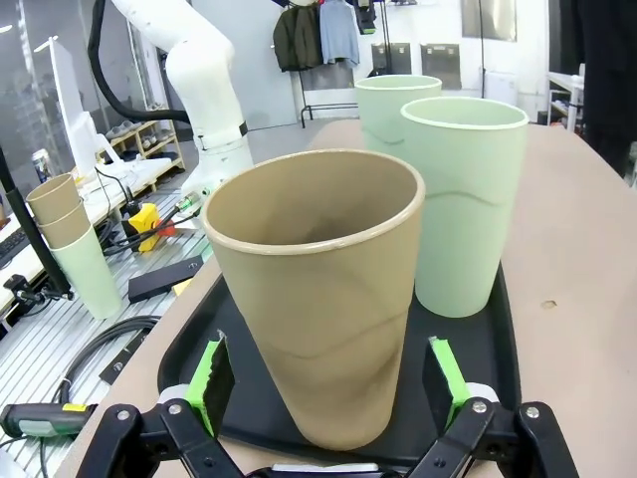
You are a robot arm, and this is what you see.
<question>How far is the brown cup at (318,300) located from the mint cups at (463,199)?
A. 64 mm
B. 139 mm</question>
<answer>B</answer>
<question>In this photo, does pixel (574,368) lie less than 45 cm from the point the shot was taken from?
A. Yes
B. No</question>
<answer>A</answer>
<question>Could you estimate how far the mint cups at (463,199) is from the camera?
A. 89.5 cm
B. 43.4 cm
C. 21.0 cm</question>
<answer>C</answer>
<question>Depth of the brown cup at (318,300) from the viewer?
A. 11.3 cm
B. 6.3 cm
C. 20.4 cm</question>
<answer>A</answer>
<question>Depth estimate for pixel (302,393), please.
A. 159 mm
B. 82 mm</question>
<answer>A</answer>
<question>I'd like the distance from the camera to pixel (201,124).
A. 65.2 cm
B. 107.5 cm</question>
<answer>A</answer>
